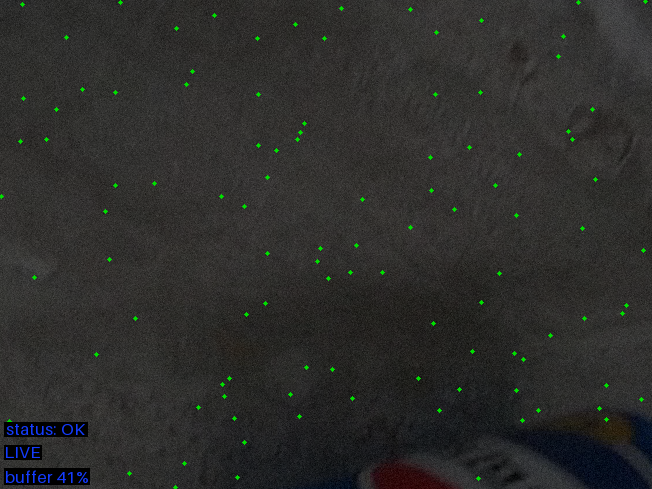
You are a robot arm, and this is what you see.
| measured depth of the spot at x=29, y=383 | 14 centimeters |
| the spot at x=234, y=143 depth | 16 centimeters |
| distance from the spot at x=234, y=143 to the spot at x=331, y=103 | 2 centimeters |
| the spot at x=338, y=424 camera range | 18 centimeters |
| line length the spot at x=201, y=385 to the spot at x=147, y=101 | 5 centimeters |
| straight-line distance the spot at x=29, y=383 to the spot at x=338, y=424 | 6 centimeters |
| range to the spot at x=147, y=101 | 15 centimeters |
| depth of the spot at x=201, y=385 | 16 centimeters |
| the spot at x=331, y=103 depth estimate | 17 centimeters |
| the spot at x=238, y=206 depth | 16 centimeters |
